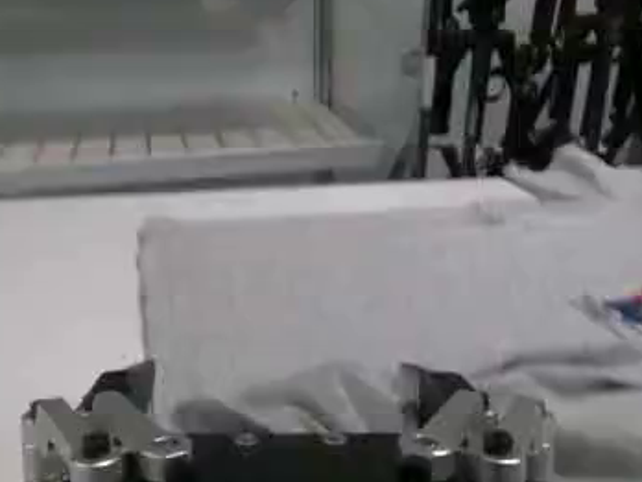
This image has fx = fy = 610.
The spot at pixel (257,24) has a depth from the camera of 1.23m.
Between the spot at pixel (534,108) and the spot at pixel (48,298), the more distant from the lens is the spot at pixel (534,108).
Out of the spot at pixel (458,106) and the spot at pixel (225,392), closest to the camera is the spot at pixel (225,392).
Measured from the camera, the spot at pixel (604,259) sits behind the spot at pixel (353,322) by 0.09m.
